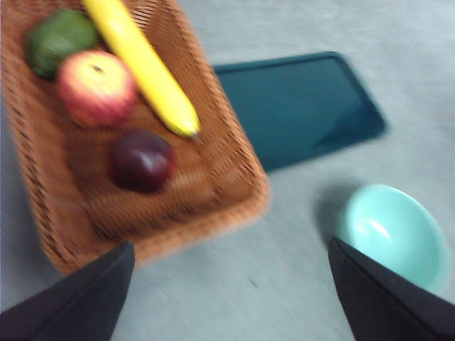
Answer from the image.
How far do you reckon the plum at (x=141, y=159) is from the basket at (x=234, y=206) in mm? Answer in JSON. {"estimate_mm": 95}
Out of the banana at (x=141, y=65) and the plum at (x=141, y=159), which one is the farther away? Answer in JSON. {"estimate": "banana"}
Edge to edge, how wide is the plum at (x=141, y=159) in mm? Answer in JSON. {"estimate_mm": 57}
